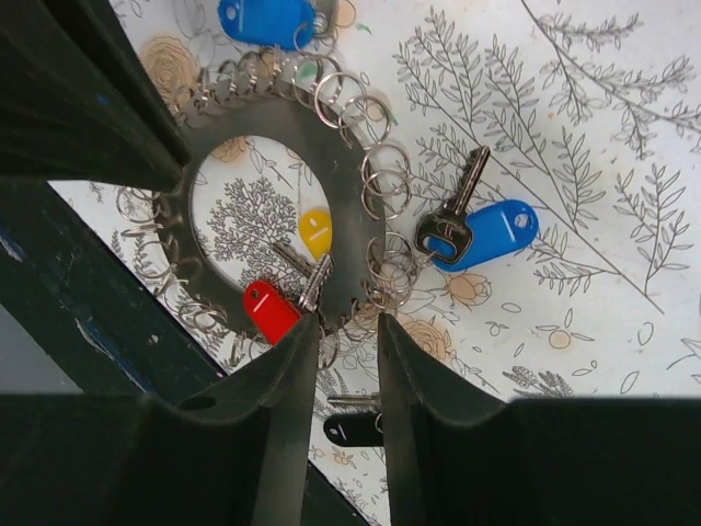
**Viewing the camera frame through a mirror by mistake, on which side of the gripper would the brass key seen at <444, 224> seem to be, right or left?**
Left

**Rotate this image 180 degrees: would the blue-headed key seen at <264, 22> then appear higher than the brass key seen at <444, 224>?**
No

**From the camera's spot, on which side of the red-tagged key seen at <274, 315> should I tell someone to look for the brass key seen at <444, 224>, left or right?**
Right

